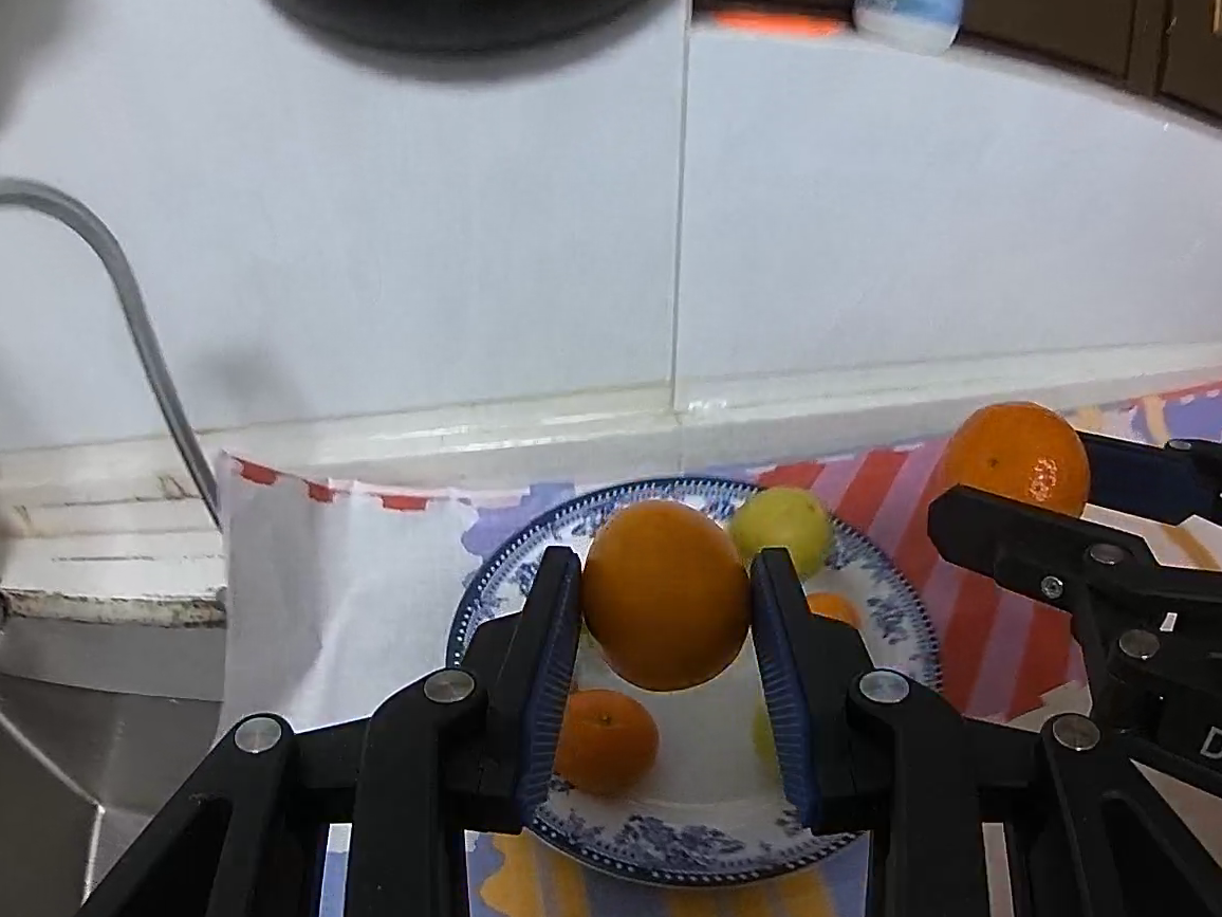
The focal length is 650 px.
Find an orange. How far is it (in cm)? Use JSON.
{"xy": [663, 571], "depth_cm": 10.8}
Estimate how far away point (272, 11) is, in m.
0.202
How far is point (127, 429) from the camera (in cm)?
28.8
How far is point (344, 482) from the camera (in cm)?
30.8
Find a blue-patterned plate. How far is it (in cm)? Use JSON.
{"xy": [710, 815], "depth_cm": 20.8}
